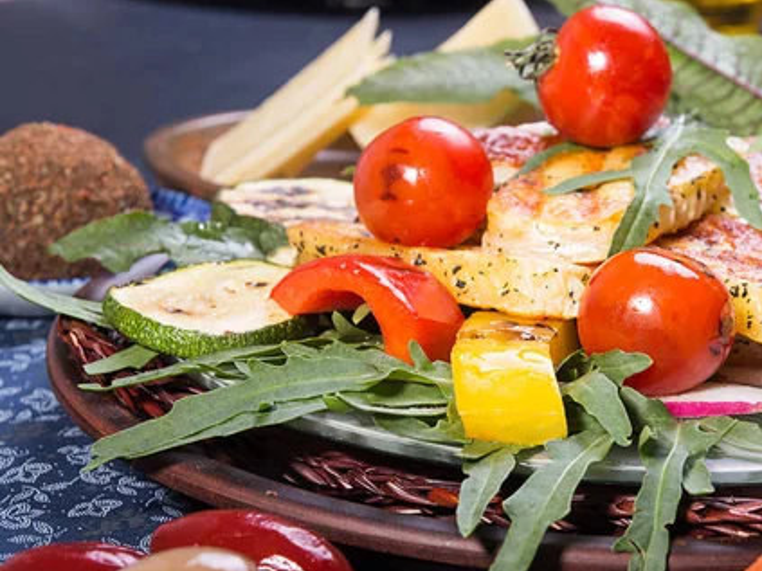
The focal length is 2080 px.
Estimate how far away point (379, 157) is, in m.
0.559
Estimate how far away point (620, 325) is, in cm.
50.5
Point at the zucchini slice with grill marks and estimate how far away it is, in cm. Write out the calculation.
Location: (204, 308)
Edges: (105, 314), (303, 317)
Size in the image = √((303 − 105)² + (317 − 314)²) = 198 px
Actual size ≈ 5.3 cm
Distance from the camera = focal length × actual size ÷ size in the image = 2080 × 5.3 ÷ 198 = 55.7 cm
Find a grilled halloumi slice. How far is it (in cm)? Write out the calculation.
Location: (462, 269)
Edges: (289, 229), (580, 298)
Size in the image = √((580 − 289)² + (298 − 229)²) = 299 px
Actual size ≈ 7.8 cm
Distance from the camera = focal length × actual size ÷ size in the image = 2080 × 7.8 ÷ 299 = 54.3 cm
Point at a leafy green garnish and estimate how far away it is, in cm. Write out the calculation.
Location: (265, 397)
Edges: (92, 451), (442, 364)
Size in the image = √((442 − 92)² + (451 − 364)²) = 361 px
Actual size ≈ 8.5 cm
Distance from the camera = focal length × actual size ÷ size in the image = 2080 × 8.5 ÷ 361 = 49.0 cm
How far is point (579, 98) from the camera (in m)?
0.579
